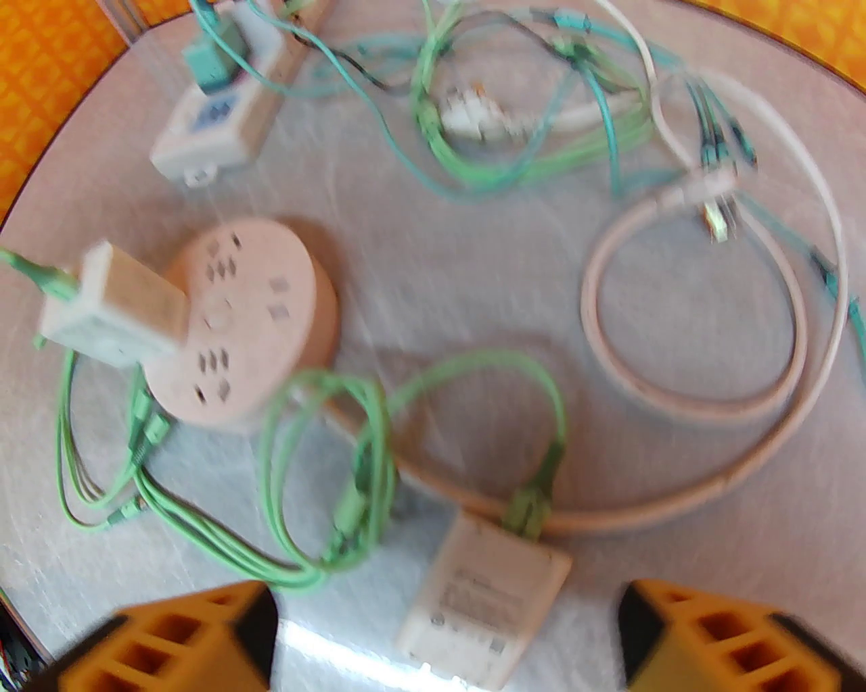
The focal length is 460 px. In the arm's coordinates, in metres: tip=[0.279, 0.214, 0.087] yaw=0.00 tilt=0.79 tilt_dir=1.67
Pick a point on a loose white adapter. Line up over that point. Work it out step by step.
Loose white adapter: at (487, 601)
Where the gripper would land: (458, 563)
Gap right in the picture ≈ 0.010 m
Gap up in the picture ≈ -0.014 m
Picture right, in the arm's axes = (cos(yaw), sin(yaw)) = (cos(0.00), sin(0.00)) = (1.000, 0.000)
Picture up, in the arm's axes = (-sin(yaw), cos(yaw)) = (0.000, 1.000)
Move = gap right * picture right + gap up * picture up = 0.010 * (1.000, 0.000) + (-0.014) * (0.000, 1.000) = (0.010, -0.014) m
New position = tip + move = (0.279, 0.214) + (0.010, -0.014) = (0.289, 0.200) m
Distance to move = sqrt(0.010^2 + (-0.014)^2) = 0.017 m
Already lined up (within 0.02 m)? 0.017 < 0.02, so yes
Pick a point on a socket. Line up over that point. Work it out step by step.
Socket: at (264, 317)
Where the gripper would land: (458, 563)
Gap right in the picture ≈ -0.079 m
Gap up in the picture ≈ 0.095 m
Picture right, in the arm's axes = (cos(yaw), sin(yaw)) = (cos(0.00), sin(0.00)) = (1.000, 0.000)
Picture up, in the arm's axes = (-sin(yaw), cos(yaw)) = (0.000, 1.000)
Move = gap right * picture right + gap up * picture up = -0.079 * (1.000, 0.000) + 0.095 * (0.000, 1.000) = (-0.079, 0.095) m
New position = tip + move = (0.279, 0.214) + (-0.079, 0.095) = (0.200, 0.309) m
Distance to move = sqrt((-0.079)^2 + 0.095^2) = 0.124 m
Already lined up (within 0.02 m)? 0.124 >= 0.02, so no
